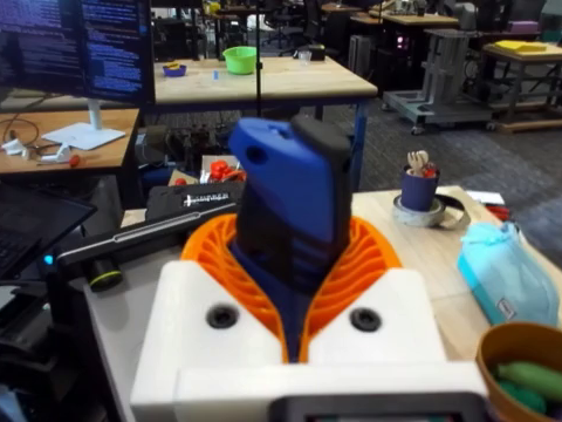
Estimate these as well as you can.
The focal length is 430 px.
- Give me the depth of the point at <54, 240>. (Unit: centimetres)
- About 83.7 centimetres from the camera.
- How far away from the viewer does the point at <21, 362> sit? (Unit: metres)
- Roughly 0.336 metres from the viewpoint.
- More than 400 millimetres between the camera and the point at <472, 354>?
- Yes
